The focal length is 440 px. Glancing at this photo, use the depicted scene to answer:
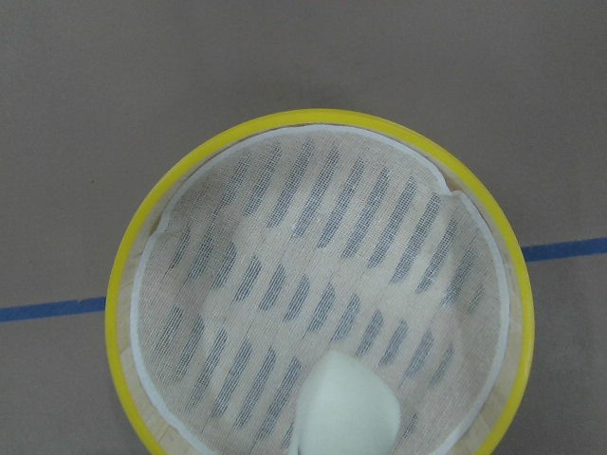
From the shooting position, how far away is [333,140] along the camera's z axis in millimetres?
238

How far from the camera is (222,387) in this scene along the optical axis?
26.7cm

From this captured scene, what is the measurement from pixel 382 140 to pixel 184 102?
129 millimetres

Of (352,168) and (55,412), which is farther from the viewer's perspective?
(55,412)

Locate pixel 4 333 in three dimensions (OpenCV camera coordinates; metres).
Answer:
(-0.206, 0.071, 0.302)

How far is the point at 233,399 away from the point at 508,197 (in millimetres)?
206

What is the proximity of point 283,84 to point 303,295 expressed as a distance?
12.8 centimetres

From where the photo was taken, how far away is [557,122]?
0.26m

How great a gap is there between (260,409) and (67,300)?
14.8cm

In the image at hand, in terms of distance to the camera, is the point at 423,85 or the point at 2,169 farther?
the point at 2,169

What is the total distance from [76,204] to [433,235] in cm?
22.6

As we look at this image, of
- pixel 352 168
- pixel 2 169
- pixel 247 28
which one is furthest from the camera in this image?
pixel 2 169

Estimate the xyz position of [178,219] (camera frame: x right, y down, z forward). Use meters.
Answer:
(-0.072, -0.006, 0.253)

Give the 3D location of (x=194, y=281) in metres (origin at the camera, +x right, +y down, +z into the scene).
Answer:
(-0.064, 0.030, 0.261)

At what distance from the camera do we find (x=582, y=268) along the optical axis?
0.868 feet

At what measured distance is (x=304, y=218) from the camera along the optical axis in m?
0.26

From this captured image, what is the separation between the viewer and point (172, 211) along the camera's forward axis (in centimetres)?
24.6

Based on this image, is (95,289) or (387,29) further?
(95,289)

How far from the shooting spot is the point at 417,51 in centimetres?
26.1

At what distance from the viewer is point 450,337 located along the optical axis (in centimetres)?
25.6

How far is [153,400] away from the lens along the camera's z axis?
25.2 centimetres

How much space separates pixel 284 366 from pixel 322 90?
6.63 inches

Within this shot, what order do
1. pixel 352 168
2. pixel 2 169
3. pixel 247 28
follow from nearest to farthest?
pixel 352 168
pixel 247 28
pixel 2 169
